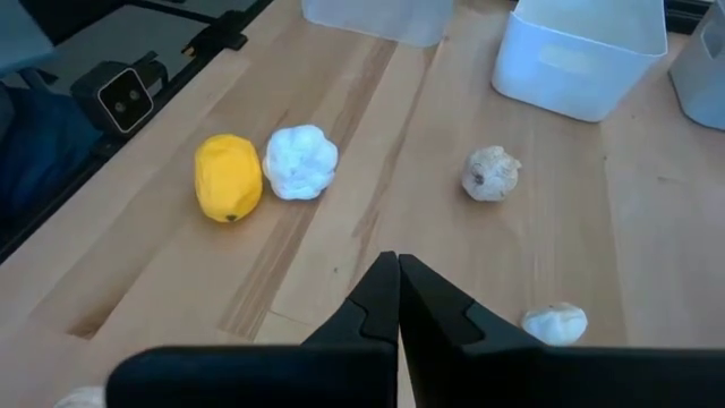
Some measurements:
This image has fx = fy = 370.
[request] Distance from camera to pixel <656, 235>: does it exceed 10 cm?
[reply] Yes.
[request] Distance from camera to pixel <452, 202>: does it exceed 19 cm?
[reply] Yes.
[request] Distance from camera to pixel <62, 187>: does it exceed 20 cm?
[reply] Yes.
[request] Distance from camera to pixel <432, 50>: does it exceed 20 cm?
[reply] Yes.
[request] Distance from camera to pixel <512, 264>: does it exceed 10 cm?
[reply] Yes.
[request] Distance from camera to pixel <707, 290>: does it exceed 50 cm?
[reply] No.
